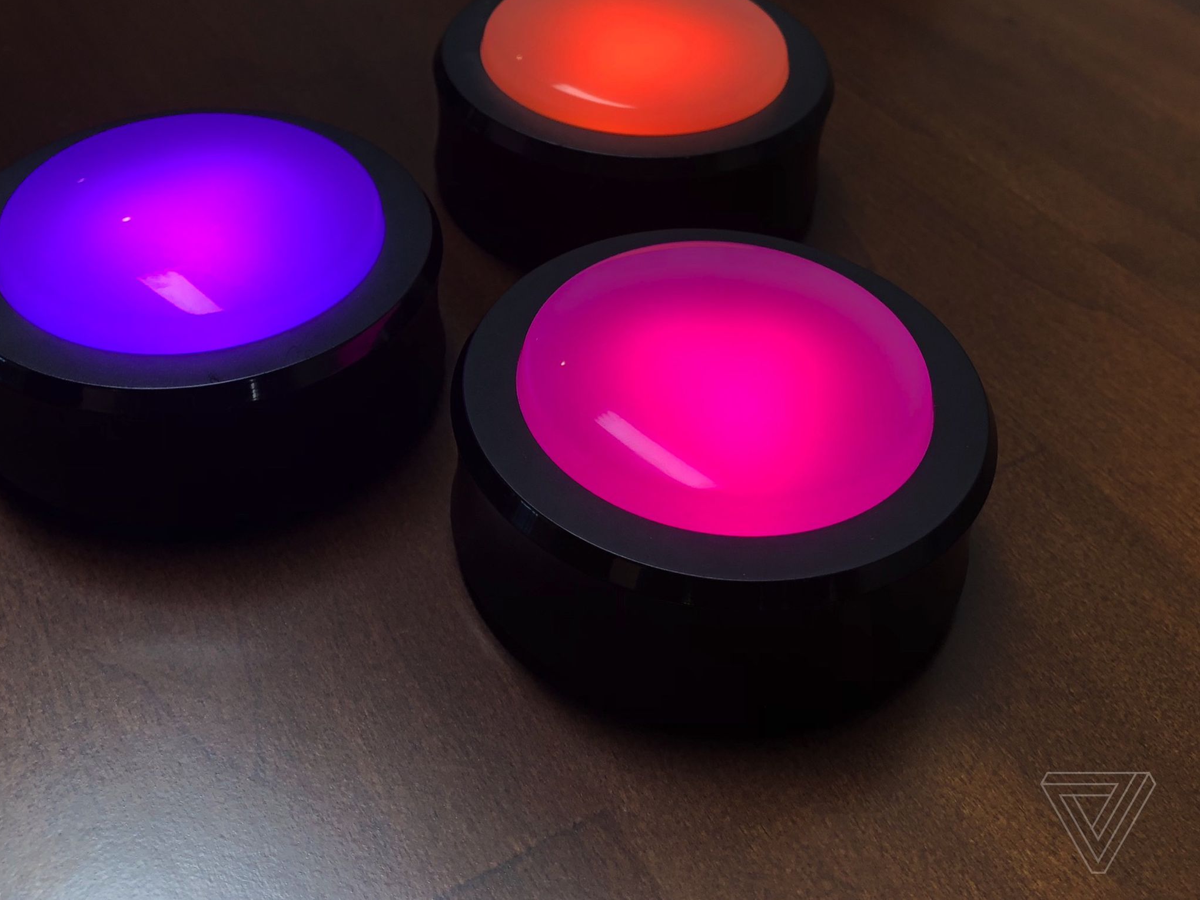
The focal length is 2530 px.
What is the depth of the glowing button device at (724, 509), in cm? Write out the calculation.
Edge pixels: (454, 479), (994, 479)
True size ≈ 7.8 cm
Size in pixels = 994 − 454 = 540 px
Distance = focal length × true size / size in pixels = 2530 × 7.8 / 540 = 36.5 cm
